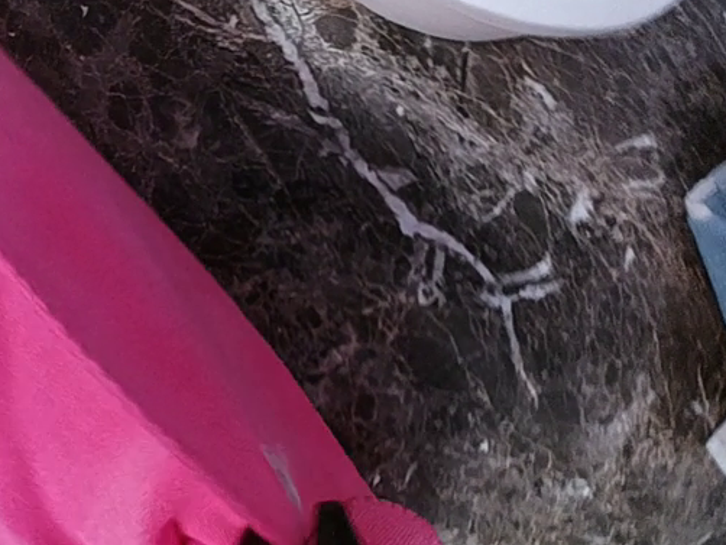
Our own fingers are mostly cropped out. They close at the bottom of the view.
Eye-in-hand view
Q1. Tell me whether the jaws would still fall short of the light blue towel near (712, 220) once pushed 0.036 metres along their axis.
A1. yes

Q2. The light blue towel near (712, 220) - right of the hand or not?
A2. yes

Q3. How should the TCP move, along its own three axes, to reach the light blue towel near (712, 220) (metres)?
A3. right by 0.170 metres; up by 0.040 metres; forward by 0.086 metres

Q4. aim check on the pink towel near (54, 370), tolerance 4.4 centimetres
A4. no

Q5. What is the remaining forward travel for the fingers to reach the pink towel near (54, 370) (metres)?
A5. 0.069 metres

